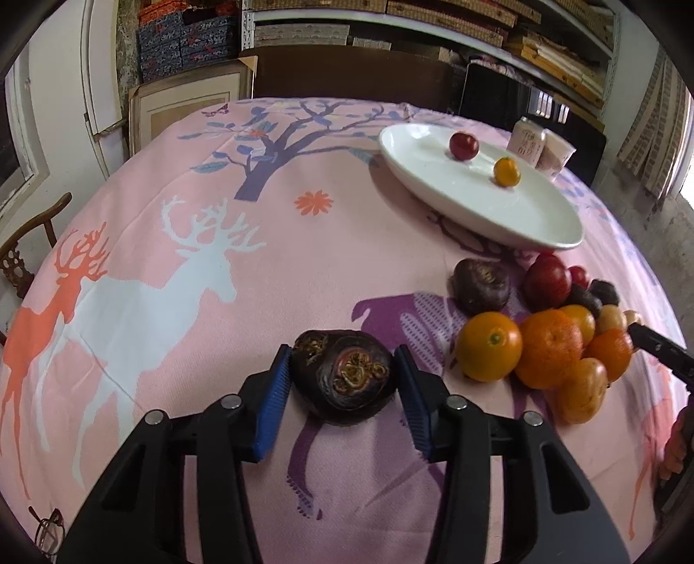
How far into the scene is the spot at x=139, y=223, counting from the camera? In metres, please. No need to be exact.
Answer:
around 0.17 metres
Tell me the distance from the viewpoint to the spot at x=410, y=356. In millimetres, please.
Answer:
around 107 millimetres
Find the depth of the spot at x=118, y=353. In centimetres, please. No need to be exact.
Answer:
around 11 centimetres
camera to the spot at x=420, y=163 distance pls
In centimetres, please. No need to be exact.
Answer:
around 28 centimetres
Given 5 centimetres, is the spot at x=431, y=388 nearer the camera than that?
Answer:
no
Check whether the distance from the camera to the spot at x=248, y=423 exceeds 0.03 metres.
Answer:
yes
